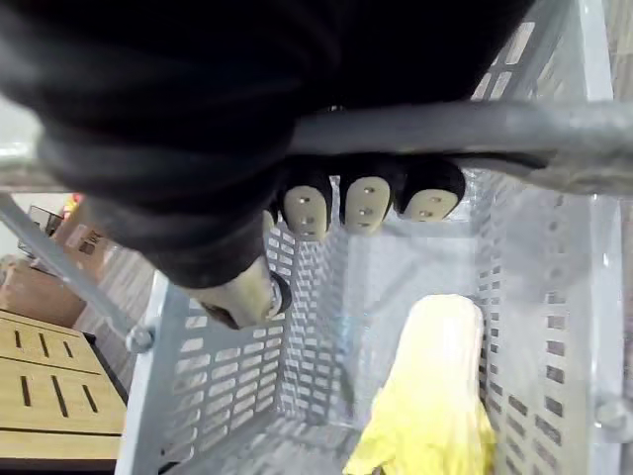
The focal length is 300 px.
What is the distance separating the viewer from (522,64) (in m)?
0.173

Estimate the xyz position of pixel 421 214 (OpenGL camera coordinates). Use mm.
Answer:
(34, 11, -91)

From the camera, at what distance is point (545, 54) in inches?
6.13

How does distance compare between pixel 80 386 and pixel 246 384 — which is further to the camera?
pixel 80 386

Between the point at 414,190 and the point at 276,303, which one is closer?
the point at 414,190

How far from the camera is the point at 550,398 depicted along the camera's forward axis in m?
0.131

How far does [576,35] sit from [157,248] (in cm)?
18.6

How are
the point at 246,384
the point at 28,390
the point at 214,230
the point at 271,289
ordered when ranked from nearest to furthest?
the point at 214,230 → the point at 271,289 → the point at 246,384 → the point at 28,390

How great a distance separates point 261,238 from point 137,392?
15.3cm

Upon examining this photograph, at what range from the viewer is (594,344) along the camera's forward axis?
0.104 metres

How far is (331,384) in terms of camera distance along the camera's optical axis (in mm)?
320

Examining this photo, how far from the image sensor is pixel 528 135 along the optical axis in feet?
0.209

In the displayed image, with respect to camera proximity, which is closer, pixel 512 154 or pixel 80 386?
pixel 512 154

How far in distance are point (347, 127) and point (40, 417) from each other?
1206 mm

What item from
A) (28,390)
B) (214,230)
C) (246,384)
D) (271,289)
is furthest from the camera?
(28,390)

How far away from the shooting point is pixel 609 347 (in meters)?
0.102

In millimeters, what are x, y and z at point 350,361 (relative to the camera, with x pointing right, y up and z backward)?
(44, -121, -320)

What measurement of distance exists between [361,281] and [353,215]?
24.9 centimetres

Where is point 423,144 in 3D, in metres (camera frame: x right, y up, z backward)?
(0.027, 0.024, -0.070)

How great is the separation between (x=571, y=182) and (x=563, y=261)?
7.4cm

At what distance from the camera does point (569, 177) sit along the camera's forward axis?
0.228 feet

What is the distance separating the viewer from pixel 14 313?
1549 millimetres

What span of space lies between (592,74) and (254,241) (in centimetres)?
15.3
